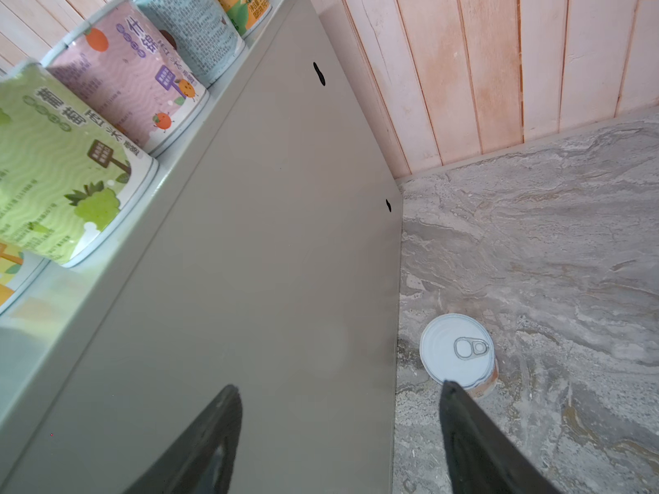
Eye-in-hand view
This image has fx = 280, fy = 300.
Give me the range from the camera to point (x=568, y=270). 33.2 cm
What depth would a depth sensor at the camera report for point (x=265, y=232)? 19.7 cm
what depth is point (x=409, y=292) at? 42.7 cm
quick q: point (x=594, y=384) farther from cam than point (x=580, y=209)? no
